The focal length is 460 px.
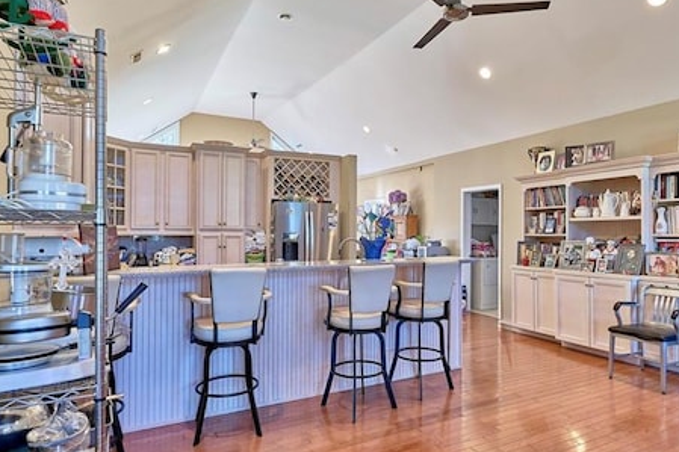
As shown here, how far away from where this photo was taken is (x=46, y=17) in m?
1.30

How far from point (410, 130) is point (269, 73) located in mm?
2524

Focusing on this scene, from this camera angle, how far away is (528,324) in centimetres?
577

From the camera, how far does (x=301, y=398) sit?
3636mm

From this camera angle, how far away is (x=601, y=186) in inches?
207

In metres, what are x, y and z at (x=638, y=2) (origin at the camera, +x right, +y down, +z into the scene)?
(2.64, -1.97, 3.86)

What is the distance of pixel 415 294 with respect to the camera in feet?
13.4

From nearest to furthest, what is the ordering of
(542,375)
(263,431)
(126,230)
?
1. (263,431)
2. (542,375)
3. (126,230)

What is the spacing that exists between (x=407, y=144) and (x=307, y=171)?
247 centimetres

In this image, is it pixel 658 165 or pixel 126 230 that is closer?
pixel 658 165

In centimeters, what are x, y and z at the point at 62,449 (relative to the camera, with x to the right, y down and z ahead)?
(-80, 65, 139)

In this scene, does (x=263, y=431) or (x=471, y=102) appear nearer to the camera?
(x=263, y=431)

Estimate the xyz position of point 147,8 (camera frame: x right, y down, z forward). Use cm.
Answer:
(-140, -160, 351)

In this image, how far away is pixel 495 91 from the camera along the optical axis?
19.4ft

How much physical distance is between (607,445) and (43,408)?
300 cm

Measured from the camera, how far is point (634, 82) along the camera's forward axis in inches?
183

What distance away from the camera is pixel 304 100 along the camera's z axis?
901cm

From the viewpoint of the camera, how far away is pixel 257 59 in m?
6.90

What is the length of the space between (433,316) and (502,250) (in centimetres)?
369

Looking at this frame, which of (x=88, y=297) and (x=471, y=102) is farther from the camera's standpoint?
(x=471, y=102)

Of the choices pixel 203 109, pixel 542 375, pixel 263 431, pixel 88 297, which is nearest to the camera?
pixel 88 297

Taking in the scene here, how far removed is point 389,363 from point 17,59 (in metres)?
3.45

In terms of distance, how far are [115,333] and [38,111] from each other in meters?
1.53
